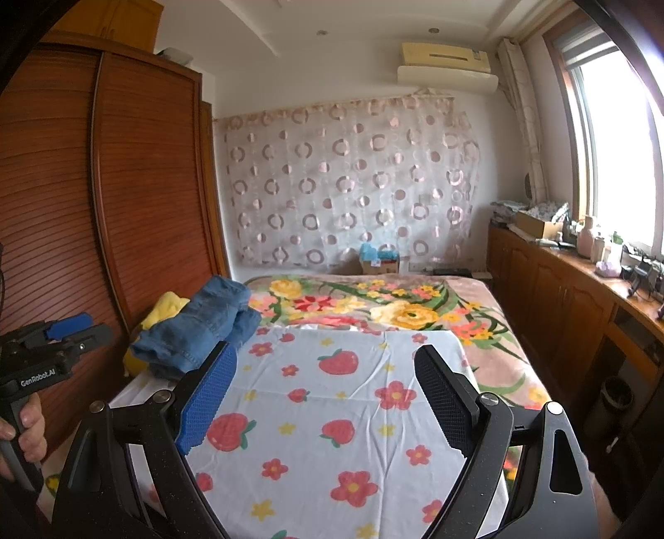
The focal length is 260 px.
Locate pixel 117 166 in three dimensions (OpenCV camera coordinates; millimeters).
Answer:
(-826, -429, 697)

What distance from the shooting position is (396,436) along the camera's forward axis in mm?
302

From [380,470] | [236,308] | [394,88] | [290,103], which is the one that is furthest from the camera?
[290,103]

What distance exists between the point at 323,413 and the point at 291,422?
5.3cm

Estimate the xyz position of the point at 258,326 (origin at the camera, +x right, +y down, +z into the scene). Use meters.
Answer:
(-0.167, 0.132, 0.624)

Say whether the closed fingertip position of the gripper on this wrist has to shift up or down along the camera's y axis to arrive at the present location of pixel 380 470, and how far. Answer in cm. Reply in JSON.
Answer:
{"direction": "down", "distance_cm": 21.6}

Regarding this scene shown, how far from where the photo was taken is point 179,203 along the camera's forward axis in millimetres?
1116

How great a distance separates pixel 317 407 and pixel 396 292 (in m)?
1.088

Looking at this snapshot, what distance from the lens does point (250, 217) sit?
89.46 inches

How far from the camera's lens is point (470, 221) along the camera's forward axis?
1.909 meters

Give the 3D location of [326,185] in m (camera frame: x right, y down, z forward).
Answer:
(0.017, -0.754, 2.065)

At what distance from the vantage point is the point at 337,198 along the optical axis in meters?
2.094

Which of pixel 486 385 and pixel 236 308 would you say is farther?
pixel 486 385

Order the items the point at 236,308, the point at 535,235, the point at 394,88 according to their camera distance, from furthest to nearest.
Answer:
the point at 394,88, the point at 535,235, the point at 236,308

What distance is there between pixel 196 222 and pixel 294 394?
1.195m

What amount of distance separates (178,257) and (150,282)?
230mm

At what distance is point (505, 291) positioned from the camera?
1654 millimetres

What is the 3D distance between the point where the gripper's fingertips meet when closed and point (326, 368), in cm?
36.5

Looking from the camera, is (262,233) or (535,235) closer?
(535,235)

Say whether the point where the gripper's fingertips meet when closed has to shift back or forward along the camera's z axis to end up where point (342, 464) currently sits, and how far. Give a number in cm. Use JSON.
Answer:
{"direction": "forward", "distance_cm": 14.0}

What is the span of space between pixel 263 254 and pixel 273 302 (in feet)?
3.669

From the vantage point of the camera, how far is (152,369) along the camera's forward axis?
16.69 inches

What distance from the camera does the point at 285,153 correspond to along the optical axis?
2.017 metres

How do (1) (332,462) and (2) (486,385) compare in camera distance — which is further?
(2) (486,385)

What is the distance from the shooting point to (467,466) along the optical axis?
47mm

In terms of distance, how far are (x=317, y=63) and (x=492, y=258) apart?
2.308m

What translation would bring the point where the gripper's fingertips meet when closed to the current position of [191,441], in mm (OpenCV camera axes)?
(-48, 23, -62)
